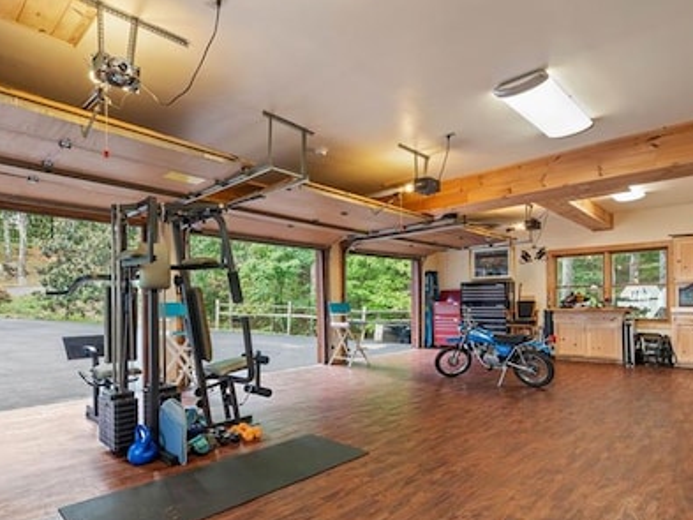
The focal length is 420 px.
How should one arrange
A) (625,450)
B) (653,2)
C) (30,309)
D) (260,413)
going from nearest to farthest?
(653,2) → (625,450) → (260,413) → (30,309)

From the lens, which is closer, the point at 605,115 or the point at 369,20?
the point at 369,20

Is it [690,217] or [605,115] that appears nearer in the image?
[605,115]

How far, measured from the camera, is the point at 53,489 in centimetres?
232

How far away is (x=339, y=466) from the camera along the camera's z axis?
2770 mm

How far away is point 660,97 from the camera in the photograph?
3.45 meters

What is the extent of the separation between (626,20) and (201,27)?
233cm

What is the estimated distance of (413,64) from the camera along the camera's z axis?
2864 millimetres

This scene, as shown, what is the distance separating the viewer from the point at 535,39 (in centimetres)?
266

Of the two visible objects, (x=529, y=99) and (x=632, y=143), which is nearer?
(x=529, y=99)

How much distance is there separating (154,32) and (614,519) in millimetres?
3606

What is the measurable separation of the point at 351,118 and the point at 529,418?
128 inches

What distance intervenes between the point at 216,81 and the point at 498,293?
7.44 metres

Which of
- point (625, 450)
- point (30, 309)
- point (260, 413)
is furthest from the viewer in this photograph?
point (30, 309)

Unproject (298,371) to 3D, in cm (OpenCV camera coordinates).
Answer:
(-82, 187, 669)

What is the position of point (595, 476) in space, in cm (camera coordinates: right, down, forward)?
(158, 141, 265)

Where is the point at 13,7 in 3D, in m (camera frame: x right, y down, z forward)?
(-1.68, -1.25, 2.13)

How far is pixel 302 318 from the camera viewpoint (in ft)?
38.3

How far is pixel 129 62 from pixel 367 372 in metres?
5.37

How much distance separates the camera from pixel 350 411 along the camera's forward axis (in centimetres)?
421

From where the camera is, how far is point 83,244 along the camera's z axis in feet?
22.7

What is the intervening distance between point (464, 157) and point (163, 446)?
403 centimetres

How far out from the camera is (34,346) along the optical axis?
720 centimetres
